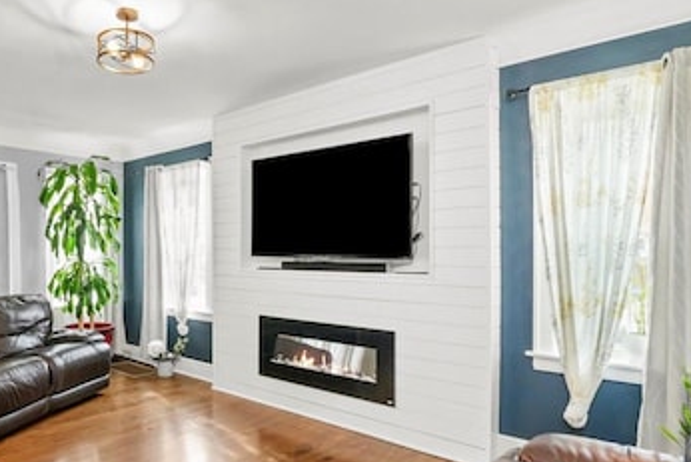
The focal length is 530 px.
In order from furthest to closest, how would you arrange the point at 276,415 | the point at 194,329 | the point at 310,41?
the point at 194,329 > the point at 276,415 > the point at 310,41

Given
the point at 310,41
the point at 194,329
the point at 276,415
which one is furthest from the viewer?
the point at 194,329

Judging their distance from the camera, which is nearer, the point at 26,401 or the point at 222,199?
the point at 26,401

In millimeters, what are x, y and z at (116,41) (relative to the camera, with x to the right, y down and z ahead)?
(-1207, -1001, 2640)

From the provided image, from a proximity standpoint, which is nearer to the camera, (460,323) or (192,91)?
(460,323)

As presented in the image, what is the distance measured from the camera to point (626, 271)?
122 inches

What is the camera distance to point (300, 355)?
13.7ft

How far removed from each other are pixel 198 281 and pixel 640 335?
12.0 ft

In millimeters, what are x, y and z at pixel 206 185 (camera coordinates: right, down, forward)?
(-1405, -458, 5148)

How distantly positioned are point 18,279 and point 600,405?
511 cm

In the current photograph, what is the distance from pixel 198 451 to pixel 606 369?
2.35m

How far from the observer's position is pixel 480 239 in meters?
3.42

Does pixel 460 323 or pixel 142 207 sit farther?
pixel 142 207

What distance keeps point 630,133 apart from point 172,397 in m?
3.73

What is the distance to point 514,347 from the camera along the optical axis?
3.46 m

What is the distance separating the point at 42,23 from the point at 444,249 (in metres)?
2.71

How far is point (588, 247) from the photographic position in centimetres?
321

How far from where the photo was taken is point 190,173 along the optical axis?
5248 millimetres

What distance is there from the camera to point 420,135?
374 cm

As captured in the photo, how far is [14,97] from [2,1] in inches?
74.2

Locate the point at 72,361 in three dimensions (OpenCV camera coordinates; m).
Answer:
(-2.16, 1.03, 3.84)

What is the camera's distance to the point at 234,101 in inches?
176

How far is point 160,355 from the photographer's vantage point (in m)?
5.15
